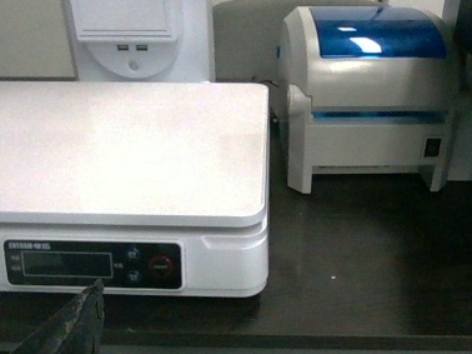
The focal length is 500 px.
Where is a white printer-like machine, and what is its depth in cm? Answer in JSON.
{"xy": [370, 74], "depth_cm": 48.2}
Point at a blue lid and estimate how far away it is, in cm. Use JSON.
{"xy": [365, 43], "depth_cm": 48.8}
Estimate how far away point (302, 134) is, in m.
0.510
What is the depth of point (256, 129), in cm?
48.1
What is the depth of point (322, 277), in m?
0.432
